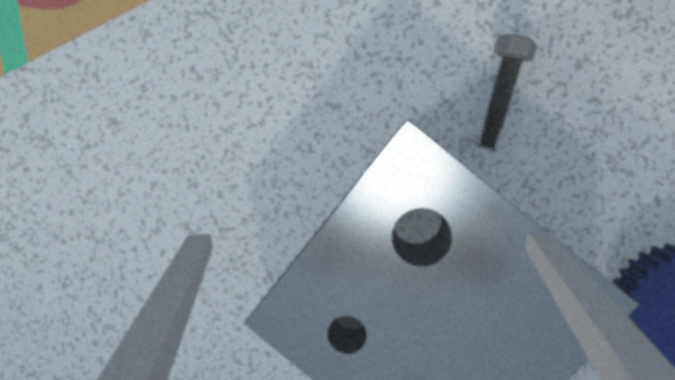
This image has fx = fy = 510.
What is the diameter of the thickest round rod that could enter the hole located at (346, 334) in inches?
0.5

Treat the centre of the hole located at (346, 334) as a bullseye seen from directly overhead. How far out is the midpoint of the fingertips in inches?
1.6

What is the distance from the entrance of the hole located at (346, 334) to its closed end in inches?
0.9

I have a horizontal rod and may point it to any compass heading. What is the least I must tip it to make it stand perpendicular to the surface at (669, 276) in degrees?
90

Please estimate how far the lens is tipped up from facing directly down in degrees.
9

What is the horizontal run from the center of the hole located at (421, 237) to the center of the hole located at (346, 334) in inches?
1.6

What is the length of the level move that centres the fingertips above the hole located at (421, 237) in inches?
0.6

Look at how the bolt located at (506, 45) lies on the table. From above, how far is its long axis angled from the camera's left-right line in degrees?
76

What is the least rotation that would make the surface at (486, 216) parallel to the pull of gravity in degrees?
90

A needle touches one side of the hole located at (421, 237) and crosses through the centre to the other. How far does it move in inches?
0.8

